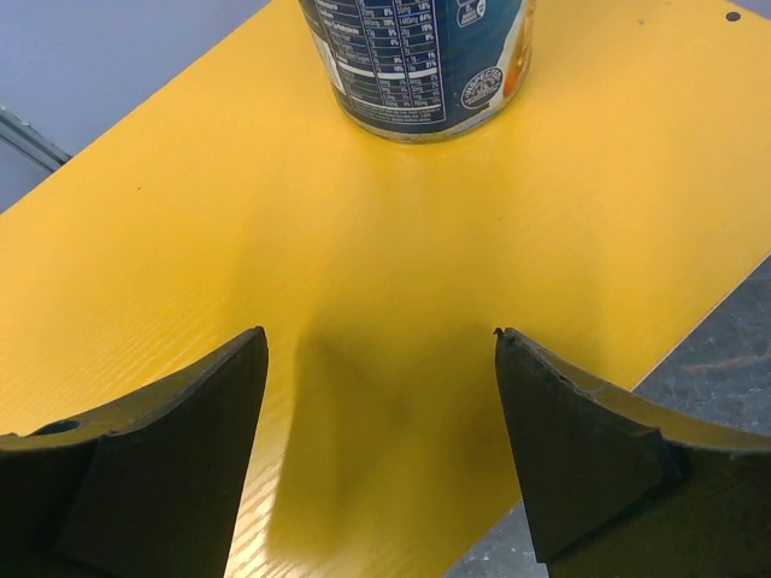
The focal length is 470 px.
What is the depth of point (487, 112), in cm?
18.1
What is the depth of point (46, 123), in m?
0.65
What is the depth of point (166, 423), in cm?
8.2
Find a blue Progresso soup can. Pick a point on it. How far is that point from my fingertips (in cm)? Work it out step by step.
Where the fingertips would meet: pixel (379, 343), depth ~ 14.9 cm
Blue Progresso soup can: pixel (422, 71), depth ~ 15.3 cm
Ahead = object depth - fingertip depth = 15.3 - 14.9 = 0.4 cm
Right of the fingertips ~ 1.4 cm
Down from the fingertips ~ -8.8 cm
Total distance = sqrt(ahead**2 + right**2 + down**2) = sqrt(0.4**2 + 1.4**2 + (-8.8)**2) = 8.9 cm
